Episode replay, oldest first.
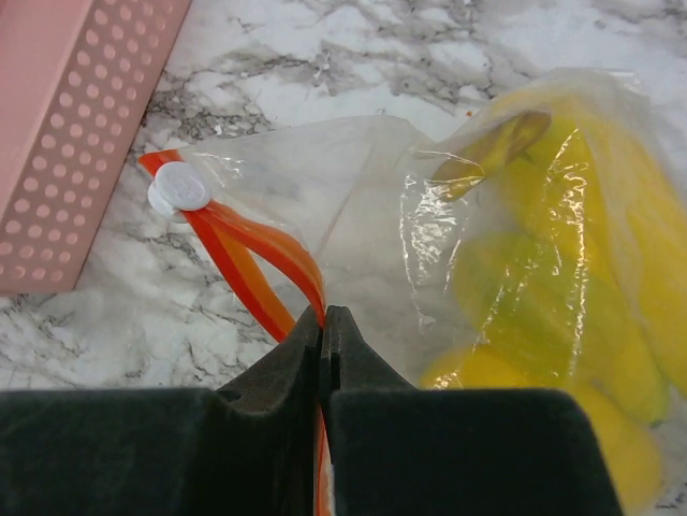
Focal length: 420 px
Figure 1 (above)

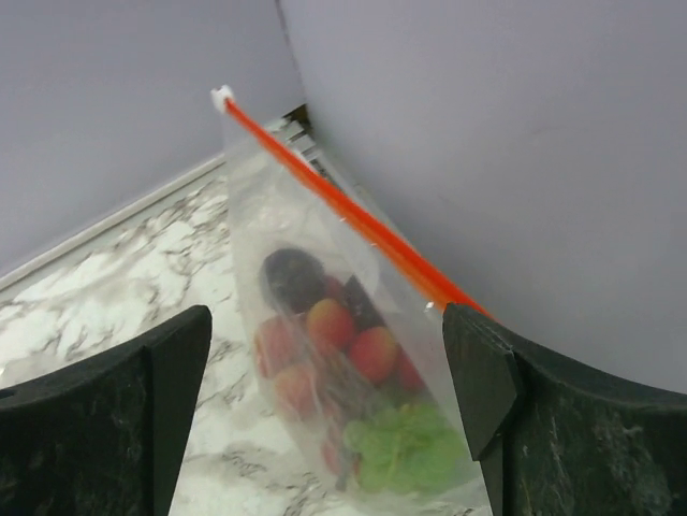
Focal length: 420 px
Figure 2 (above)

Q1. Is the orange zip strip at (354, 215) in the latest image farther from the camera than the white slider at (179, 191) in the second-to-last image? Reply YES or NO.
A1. YES

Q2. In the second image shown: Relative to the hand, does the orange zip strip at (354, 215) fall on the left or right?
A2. right

